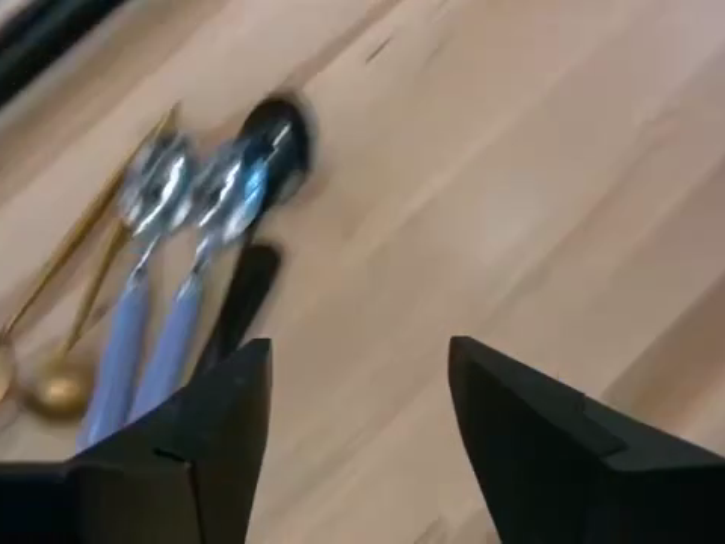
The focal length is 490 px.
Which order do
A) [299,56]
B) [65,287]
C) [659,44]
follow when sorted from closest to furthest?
[65,287]
[299,56]
[659,44]

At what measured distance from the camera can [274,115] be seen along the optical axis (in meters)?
0.24

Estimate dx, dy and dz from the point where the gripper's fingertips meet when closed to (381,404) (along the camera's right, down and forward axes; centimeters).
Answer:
(0.9, 4.7, 13.8)

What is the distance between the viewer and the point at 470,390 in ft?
0.31

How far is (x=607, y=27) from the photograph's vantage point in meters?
0.27

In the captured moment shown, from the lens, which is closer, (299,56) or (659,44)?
(299,56)

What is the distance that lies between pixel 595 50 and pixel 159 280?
0.847ft

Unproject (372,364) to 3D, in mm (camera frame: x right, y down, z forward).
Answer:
(4, 47, 248)

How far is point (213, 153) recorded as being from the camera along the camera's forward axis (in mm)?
243

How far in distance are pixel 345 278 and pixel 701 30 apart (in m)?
0.23

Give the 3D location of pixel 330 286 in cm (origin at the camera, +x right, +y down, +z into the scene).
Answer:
(-1.7, 0.7, 24.8)

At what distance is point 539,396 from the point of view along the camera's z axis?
7.7 cm

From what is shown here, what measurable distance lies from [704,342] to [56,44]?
1.207 ft

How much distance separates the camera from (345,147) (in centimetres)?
25.2

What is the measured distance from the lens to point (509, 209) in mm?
261

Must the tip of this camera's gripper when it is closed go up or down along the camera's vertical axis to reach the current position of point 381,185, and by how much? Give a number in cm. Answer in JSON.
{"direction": "up", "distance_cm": 6.4}

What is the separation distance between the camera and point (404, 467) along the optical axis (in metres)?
0.25

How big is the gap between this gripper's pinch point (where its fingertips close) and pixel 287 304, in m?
0.14

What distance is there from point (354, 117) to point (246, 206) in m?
0.07

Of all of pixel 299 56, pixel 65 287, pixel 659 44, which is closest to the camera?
pixel 65 287

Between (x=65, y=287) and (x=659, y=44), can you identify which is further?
(x=659, y=44)

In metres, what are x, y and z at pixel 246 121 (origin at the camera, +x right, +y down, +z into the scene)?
(-0.058, -0.075, 0.242)

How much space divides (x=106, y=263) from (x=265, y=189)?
0.281 feet

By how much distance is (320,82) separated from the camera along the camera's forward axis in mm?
252

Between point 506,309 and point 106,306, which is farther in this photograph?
point 506,309

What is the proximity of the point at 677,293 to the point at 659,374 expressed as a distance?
0.04 m

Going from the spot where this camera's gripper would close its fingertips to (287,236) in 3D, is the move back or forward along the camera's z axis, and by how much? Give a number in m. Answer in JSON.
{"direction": "forward", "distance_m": 0.136}
